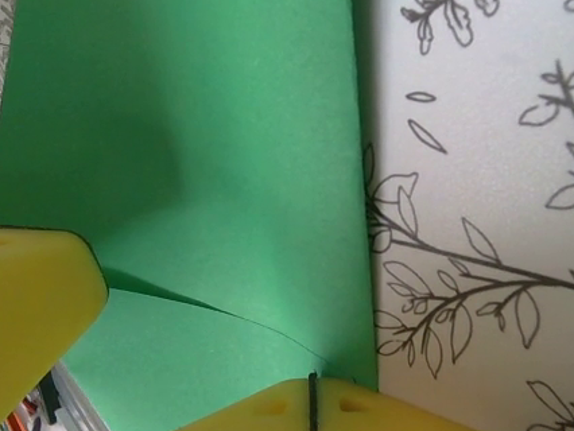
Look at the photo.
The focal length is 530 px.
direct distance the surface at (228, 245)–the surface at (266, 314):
0.6 inches
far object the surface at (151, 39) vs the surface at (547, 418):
the surface at (151, 39)
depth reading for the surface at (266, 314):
3.8 inches
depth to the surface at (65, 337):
3.5 inches
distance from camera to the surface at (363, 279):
2.9 inches
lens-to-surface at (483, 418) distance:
2.6 inches
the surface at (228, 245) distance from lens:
3.8 inches
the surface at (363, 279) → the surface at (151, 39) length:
2.1 inches
